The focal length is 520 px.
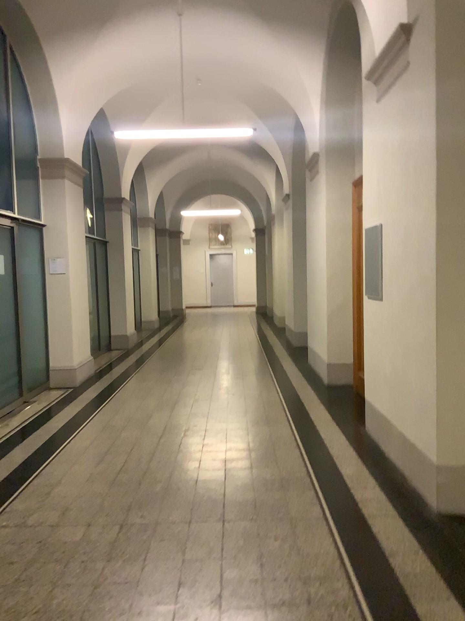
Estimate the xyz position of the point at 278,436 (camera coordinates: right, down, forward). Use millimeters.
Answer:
(413, 1166, 4523)

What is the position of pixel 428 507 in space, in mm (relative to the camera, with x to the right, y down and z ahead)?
(1189, 1224, 3107)

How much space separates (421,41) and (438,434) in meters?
2.38

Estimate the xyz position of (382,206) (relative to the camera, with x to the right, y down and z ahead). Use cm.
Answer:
(117, -75, 398)

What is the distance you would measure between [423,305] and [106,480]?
248 cm

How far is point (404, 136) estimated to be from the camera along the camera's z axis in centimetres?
340

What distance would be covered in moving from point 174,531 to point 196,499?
41cm

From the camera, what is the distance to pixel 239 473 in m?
3.76

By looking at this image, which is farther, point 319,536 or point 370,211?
point 370,211

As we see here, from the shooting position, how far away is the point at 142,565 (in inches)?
103

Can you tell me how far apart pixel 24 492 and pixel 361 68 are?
4326 millimetres

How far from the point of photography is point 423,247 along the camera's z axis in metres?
3.12

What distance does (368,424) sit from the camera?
15.5ft

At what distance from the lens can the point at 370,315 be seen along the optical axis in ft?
15.0

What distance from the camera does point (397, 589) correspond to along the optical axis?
237 cm

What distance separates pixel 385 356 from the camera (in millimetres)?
4082

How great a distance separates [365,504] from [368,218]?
2.34 metres

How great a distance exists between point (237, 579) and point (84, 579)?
74 centimetres

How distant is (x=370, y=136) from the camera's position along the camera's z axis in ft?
14.2
